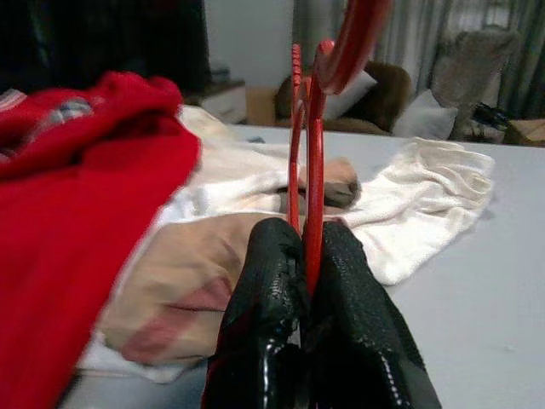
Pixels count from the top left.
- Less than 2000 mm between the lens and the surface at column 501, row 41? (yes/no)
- yes
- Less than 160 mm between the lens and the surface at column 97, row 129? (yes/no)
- no
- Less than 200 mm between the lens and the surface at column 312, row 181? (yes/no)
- yes
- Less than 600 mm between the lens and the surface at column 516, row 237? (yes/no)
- yes
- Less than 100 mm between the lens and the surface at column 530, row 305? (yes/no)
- no
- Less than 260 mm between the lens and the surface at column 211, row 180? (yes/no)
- no
